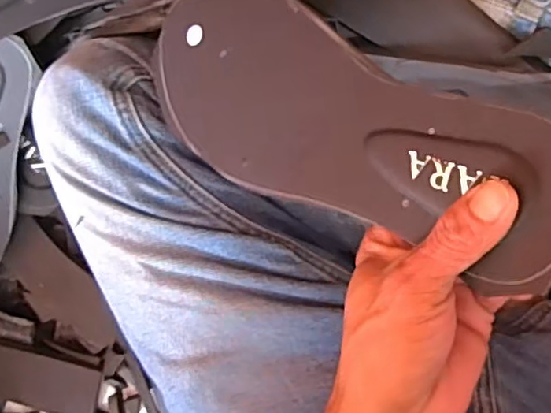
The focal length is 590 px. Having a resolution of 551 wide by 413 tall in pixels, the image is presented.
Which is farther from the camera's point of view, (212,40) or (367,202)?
(212,40)

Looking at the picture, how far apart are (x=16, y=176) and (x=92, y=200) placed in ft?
0.395

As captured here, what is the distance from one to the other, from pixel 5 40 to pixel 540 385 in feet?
1.347

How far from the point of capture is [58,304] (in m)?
0.529

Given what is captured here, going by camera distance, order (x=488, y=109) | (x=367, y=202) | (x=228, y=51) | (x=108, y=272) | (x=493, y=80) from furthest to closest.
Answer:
(x=108, y=272) → (x=493, y=80) → (x=228, y=51) → (x=367, y=202) → (x=488, y=109)

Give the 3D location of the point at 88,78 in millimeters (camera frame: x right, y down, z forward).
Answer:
(-115, -79, 356)

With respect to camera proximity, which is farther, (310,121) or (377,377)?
(310,121)

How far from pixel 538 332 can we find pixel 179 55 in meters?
0.286

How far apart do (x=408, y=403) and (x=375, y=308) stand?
0.132ft

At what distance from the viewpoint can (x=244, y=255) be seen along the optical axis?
37.9 centimetres

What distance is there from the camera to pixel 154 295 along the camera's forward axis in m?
0.392

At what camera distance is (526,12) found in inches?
14.33

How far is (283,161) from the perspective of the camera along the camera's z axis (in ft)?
1.017

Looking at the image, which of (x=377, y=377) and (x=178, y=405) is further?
(x=178, y=405)

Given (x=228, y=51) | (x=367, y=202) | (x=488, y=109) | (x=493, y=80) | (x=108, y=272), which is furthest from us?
(x=108, y=272)

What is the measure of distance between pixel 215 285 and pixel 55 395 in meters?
0.262

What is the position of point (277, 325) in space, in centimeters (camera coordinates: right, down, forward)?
(0.1, 7.4, 38.8)

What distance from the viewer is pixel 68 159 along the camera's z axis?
36.9cm

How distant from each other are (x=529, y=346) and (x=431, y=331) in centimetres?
17.1

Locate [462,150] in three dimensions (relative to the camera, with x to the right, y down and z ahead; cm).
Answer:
(8.2, -2.5, 25.5)

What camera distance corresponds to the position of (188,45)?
0.340 m

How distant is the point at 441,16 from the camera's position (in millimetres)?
370

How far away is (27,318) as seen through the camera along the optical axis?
53.7 centimetres
